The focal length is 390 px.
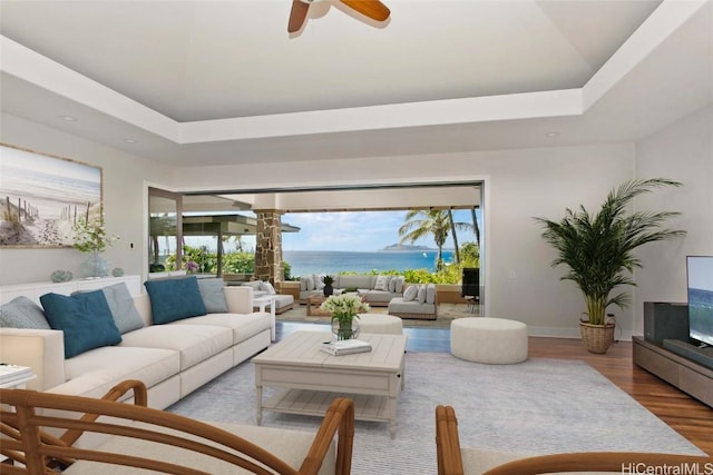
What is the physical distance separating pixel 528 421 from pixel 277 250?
317 inches

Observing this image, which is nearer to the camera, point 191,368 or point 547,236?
point 191,368

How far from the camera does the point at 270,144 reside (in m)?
5.09

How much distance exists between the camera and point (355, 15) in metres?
2.32

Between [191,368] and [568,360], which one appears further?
[568,360]

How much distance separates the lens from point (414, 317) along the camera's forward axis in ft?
24.6

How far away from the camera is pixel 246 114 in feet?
16.2

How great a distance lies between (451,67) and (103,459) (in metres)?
3.89

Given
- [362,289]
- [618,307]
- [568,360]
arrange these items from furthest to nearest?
[362,289], [618,307], [568,360]

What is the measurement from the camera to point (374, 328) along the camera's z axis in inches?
167

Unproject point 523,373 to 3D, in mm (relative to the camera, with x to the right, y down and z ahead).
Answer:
(1602, 1308, 3756)

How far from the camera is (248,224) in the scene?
10.2 meters

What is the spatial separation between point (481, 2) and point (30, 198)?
482 centimetres

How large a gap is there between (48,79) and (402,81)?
3.21m

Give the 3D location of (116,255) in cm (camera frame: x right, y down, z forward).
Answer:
(-335, 25, 545)

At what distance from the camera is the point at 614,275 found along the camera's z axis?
15.4ft

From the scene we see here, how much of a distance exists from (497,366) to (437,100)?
2913 mm

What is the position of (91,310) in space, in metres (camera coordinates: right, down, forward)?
(-1.97, 0.55, 2.91)

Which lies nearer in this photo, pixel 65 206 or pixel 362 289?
pixel 65 206

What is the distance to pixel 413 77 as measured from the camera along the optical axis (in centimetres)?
396

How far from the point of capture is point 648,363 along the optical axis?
12.1 ft

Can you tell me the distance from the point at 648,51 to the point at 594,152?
2.80m

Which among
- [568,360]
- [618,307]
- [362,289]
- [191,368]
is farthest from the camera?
[362,289]
